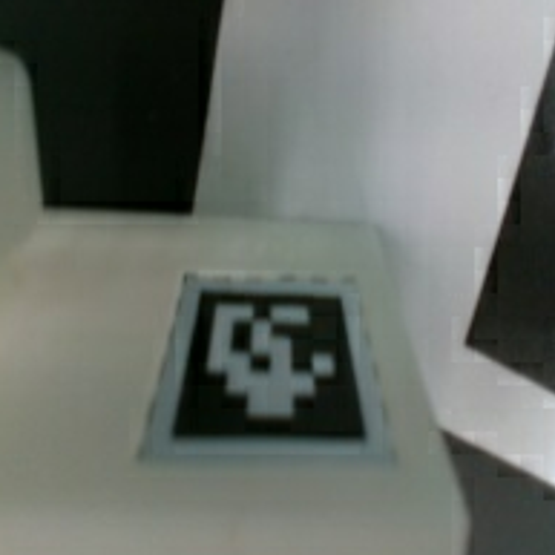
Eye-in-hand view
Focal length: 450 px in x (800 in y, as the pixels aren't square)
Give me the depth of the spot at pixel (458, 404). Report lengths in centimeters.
Its depth is about 9.2 centimeters.
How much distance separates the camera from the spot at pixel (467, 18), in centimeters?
The camera is 7.5 centimeters from the spot at pixel (467, 18).
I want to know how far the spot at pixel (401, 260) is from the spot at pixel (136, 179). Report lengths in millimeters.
Around 49 millimeters.
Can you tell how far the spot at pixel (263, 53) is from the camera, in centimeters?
Looks like 7.7 centimeters.
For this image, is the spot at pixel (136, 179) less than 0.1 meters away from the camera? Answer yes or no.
yes
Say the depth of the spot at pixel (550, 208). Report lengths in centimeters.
It's about 8.2 centimeters away.
